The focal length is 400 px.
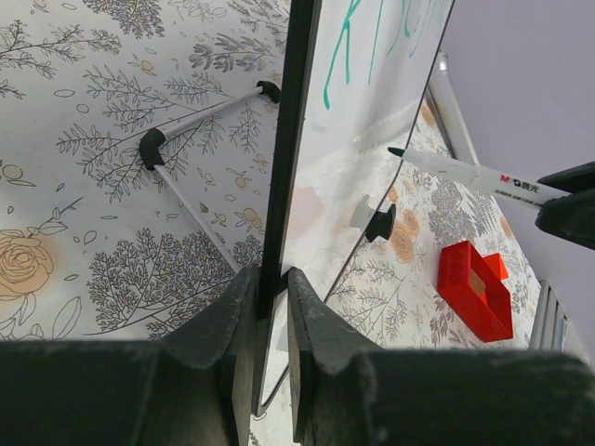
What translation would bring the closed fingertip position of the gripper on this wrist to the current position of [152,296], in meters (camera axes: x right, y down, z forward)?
(-0.064, 0.017, 0.051)

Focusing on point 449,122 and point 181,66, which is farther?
point 449,122

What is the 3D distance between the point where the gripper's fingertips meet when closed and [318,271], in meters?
0.045

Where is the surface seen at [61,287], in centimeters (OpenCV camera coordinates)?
(-10.5, 2.9, 17.1)

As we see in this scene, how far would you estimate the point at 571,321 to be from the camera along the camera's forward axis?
29.18 inches

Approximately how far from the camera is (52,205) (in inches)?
7.14

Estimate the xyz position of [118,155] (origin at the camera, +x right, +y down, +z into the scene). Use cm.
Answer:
(-9.9, -3.7, 21.6)

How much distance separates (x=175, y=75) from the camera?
0.269 metres

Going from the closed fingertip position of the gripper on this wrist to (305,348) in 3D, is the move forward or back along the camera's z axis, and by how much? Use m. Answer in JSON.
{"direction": "back", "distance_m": 0.074}

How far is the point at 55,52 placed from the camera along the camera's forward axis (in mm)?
211

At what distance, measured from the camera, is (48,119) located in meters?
0.195

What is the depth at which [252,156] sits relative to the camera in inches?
11.63

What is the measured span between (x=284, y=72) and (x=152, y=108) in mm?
181

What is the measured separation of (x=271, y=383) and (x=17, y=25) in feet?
0.731

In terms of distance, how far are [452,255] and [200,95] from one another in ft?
1.034

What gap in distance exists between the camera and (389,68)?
0.177 metres

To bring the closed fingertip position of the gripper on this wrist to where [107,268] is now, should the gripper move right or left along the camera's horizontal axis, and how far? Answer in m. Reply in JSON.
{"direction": "left", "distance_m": 0.083}

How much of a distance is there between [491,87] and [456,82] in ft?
0.181

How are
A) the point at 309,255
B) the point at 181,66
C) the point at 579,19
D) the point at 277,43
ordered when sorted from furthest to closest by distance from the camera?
the point at 579,19 > the point at 277,43 > the point at 181,66 > the point at 309,255

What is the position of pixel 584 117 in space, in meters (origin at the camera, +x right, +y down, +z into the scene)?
(0.436, -0.161, 0.629)

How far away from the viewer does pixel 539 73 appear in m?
0.638

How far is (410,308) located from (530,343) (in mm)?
300

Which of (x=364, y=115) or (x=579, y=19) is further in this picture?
(x=579, y=19)

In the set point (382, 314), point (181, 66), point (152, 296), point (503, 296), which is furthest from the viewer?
point (503, 296)

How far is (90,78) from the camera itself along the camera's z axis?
221mm

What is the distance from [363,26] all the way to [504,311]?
42.9 cm
